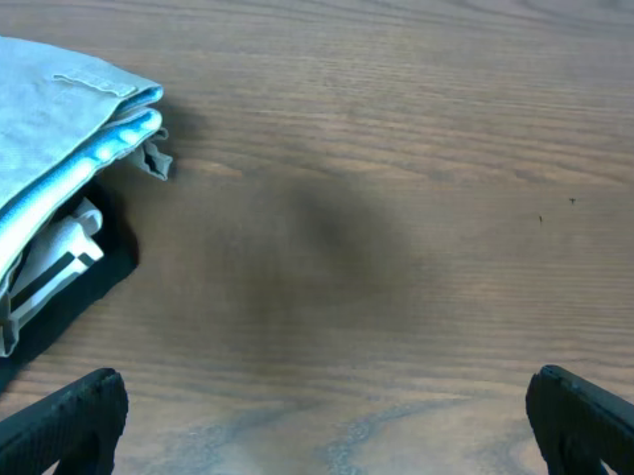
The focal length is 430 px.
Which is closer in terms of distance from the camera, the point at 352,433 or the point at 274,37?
the point at 352,433

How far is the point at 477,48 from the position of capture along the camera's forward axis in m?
0.438

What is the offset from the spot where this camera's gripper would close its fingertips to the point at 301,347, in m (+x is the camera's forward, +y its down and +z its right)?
(0.215, 0.046, -0.013)

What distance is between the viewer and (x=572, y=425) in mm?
76

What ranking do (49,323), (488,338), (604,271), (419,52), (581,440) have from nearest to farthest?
(581,440), (49,323), (488,338), (604,271), (419,52)

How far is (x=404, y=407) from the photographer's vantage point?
0.295m

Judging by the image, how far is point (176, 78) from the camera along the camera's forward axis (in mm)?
408

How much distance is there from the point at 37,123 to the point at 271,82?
232mm

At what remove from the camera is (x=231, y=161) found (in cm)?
37.2

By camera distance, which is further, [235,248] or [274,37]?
[274,37]

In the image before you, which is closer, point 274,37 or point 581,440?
point 581,440

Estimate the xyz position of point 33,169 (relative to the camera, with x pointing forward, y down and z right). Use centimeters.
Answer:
(20.3, -3.2, -13.3)

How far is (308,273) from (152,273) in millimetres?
118

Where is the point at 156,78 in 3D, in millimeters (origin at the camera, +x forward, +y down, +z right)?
(407, -150, -151)

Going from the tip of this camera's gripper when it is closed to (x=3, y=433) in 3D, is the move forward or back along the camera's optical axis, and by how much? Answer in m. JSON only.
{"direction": "back", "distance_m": 0.028}

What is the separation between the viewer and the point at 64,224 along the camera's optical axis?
0.257 metres

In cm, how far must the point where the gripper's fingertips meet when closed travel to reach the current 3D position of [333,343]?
22.1

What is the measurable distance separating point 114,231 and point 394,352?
228 millimetres

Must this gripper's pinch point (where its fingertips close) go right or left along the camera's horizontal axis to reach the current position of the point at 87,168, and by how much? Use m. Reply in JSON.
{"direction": "left", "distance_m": 0.121}

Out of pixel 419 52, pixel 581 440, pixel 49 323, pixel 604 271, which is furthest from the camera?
pixel 419 52

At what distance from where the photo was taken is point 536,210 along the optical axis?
0.362m

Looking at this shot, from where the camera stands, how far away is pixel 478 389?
30.1 centimetres

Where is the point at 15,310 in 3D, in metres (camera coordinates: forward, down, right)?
(0.247, 0.042, -0.172)

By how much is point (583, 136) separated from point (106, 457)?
44.9 cm

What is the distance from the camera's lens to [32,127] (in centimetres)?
21.7

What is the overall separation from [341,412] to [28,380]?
21.4cm

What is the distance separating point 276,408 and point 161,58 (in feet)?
1.109
